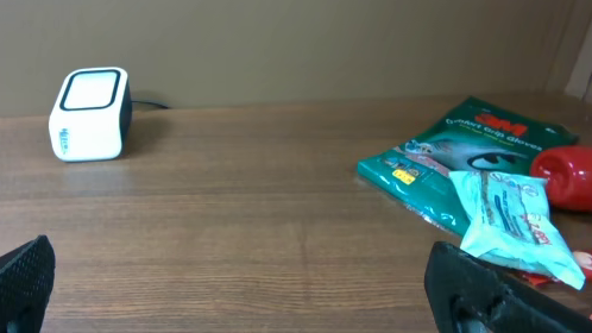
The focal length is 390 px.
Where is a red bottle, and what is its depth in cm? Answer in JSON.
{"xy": [583, 170], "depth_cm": 34.7}
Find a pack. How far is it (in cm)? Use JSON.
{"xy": [483, 138], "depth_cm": 47.7}
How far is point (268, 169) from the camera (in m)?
0.464
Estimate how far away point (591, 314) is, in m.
0.276
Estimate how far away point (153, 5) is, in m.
0.565
